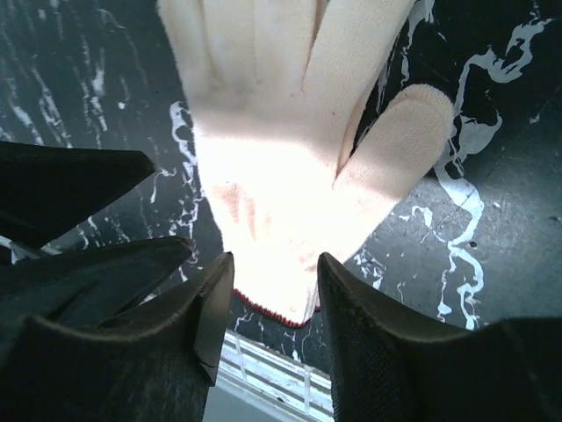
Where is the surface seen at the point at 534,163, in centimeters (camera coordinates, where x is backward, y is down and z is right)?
(-14.1, -2.1, 10.5)

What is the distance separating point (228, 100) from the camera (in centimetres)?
19.2

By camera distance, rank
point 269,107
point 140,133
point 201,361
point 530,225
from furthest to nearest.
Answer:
point 140,133 > point 269,107 > point 530,225 > point 201,361

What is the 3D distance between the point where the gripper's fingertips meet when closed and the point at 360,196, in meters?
0.056

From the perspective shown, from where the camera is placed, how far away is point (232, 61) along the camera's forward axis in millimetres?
184

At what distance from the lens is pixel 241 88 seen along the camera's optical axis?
0.610 feet

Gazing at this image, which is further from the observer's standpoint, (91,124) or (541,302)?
(91,124)

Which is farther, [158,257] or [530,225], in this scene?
[530,225]

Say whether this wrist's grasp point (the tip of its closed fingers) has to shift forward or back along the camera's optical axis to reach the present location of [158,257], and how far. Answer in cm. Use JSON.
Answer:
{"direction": "back", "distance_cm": 2.1}

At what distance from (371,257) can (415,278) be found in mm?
27

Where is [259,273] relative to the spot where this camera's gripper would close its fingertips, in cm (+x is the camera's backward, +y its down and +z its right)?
(-8.0, 2.0, -1.2)

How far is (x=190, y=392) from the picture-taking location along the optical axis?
8.0 centimetres

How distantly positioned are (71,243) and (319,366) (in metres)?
0.323

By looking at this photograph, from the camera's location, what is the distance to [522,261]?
6.32 inches

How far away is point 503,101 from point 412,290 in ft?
0.358

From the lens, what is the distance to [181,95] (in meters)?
0.221

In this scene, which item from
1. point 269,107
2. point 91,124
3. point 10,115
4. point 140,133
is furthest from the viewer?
point 10,115

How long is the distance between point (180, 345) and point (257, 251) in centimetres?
15.1

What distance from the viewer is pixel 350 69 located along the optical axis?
0.149m

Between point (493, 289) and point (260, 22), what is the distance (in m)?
0.178

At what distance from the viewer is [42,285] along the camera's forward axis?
0.346ft

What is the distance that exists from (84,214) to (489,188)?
0.635 ft

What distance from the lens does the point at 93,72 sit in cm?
25.4

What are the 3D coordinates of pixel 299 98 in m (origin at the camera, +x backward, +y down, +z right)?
(-0.169, -0.057, 0.009)

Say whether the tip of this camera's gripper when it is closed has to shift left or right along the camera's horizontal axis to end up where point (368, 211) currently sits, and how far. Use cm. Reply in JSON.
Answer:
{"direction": "right", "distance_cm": 4.6}

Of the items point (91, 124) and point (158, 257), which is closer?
point (158, 257)

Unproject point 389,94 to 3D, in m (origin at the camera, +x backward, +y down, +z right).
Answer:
(-0.158, -0.055, 0.050)
